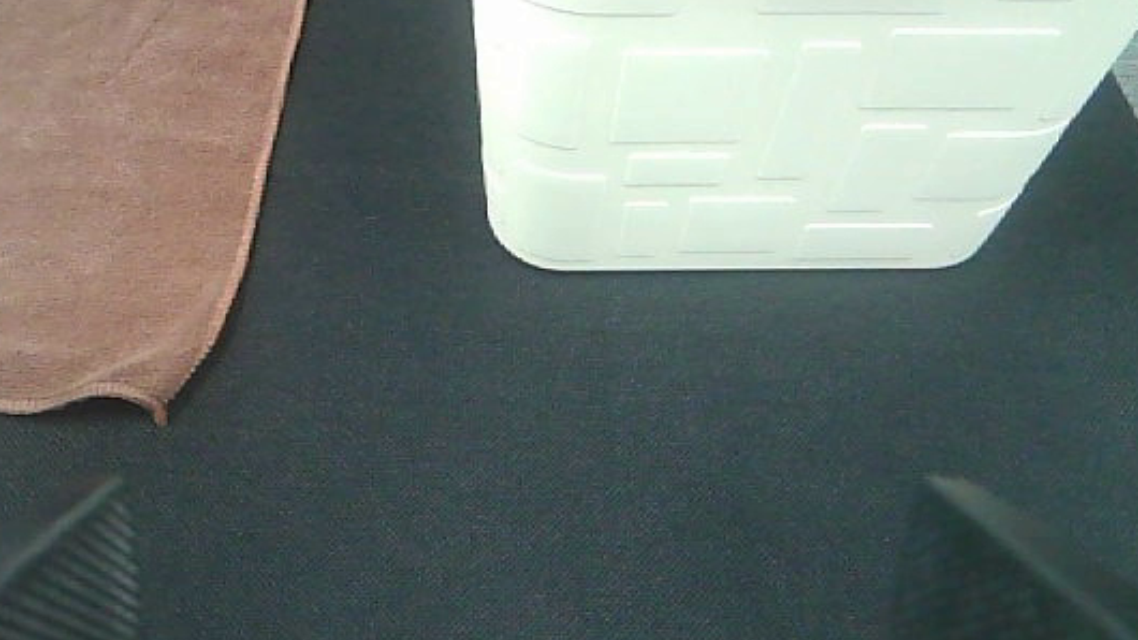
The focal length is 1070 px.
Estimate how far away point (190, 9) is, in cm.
55.3
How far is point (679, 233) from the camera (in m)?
0.426
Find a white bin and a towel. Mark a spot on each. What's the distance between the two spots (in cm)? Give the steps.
White bin: at (797, 80), depth ≈ 35.3 cm
Towel: at (48, 144), depth ≈ 49.1 cm
Gap in the image plane ≈ 30.5 cm
Depth gap = 49.1 - 35.3 = 13.8 cm
Total distance = √(gap in the image plane² + depth gap²) = √(30.5² + 13.8²) = 33.5 cm
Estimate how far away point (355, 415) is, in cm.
41.1
